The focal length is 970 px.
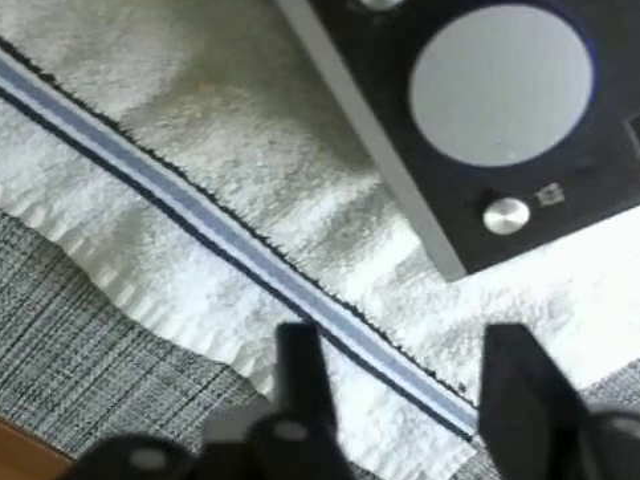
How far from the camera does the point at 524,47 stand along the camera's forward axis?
8.44 inches

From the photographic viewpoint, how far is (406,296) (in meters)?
0.33

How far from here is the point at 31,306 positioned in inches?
13.32

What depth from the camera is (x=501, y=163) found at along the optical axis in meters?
0.23

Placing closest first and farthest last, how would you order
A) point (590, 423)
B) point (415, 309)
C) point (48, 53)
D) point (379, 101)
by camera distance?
point (590, 423) → point (379, 101) → point (48, 53) → point (415, 309)

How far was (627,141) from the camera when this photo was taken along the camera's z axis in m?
0.23

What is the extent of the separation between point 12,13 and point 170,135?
58mm

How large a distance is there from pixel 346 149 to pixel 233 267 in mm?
57

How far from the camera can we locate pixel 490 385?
0.17 meters

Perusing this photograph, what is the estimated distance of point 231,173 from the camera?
306 millimetres

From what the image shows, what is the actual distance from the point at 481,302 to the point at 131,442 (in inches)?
9.06

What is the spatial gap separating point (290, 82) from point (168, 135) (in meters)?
0.04

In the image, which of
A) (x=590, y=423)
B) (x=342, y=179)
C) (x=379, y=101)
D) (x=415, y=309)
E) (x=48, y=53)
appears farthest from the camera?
(x=415, y=309)

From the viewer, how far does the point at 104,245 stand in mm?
319

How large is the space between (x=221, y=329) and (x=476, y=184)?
13.3 centimetres

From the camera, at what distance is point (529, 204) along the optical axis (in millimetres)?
240

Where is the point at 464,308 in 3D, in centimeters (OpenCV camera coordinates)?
(4.8, 2.3, 33.6)

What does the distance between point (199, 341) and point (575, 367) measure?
13.3cm

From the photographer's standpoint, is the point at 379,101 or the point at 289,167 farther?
the point at 289,167

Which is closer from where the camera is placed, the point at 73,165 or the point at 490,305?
the point at 73,165

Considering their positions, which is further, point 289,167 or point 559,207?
point 289,167

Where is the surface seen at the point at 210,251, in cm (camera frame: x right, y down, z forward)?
(-3.7, 0.4, 32.2)

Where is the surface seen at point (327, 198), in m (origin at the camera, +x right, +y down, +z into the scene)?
(0.002, -0.013, 0.311)
